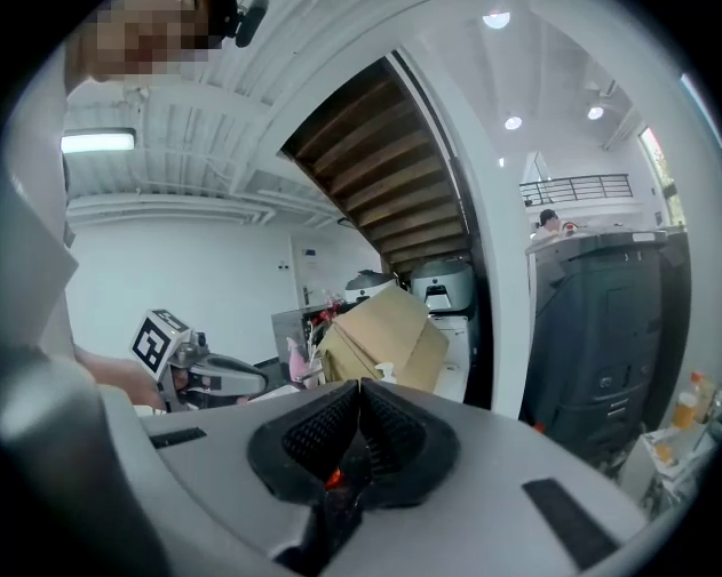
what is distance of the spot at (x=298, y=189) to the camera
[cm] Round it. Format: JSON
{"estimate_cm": 228}
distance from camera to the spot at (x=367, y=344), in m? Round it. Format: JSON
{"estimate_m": 0.52}
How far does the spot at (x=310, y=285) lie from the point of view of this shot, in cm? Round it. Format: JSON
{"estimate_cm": 315}
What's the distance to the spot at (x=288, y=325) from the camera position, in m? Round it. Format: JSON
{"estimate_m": 1.15}
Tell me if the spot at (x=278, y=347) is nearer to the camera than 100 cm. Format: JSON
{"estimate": false}
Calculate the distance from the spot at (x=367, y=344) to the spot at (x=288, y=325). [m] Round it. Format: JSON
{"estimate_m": 0.84}
